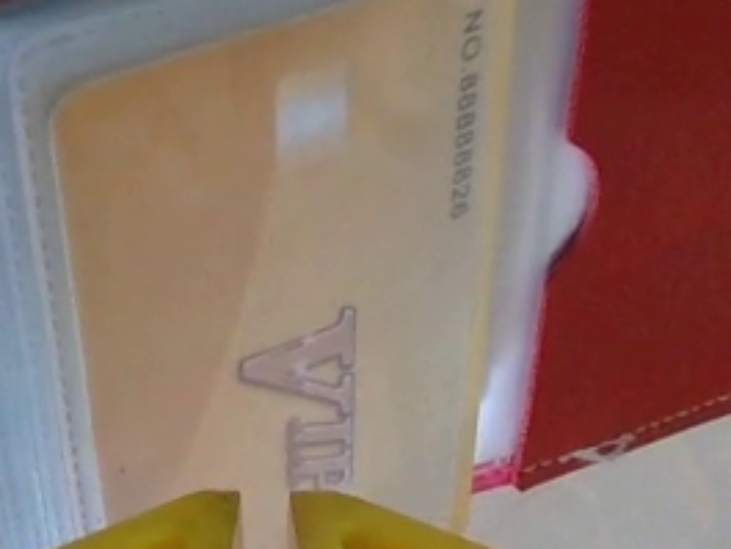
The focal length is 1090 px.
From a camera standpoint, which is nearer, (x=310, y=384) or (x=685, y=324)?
(x=310, y=384)

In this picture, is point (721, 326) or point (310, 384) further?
point (721, 326)

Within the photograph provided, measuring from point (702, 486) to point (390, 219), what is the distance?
0.550 feet

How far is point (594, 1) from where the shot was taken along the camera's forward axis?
0.13 m

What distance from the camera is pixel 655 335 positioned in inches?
7.38

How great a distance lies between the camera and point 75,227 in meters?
0.09

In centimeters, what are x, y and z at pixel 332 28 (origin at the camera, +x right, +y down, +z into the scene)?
(-0.3, -2.2, 9.8)

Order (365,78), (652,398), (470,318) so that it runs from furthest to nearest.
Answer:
(652,398)
(470,318)
(365,78)

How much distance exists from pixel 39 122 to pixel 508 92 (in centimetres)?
6.4

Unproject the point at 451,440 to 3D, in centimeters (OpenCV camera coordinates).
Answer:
(1.1, 2.1, 14.6)

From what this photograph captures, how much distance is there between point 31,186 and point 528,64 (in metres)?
0.07

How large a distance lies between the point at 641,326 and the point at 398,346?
69mm

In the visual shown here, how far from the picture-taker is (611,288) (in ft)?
0.56

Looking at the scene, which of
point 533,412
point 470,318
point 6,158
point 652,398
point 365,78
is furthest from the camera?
point 652,398

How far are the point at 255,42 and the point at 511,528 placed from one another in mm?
132

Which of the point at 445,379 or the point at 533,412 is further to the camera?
the point at 533,412

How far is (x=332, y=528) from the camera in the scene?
0.09m

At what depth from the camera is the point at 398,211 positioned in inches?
4.58

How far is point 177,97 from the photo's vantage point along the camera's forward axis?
0.09 metres

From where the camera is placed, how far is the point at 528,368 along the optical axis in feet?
0.54

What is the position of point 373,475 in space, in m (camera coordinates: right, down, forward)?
(0.001, 0.024, 0.137)

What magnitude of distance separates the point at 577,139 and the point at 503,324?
0.03 metres

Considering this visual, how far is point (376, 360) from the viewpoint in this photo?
4.96 inches
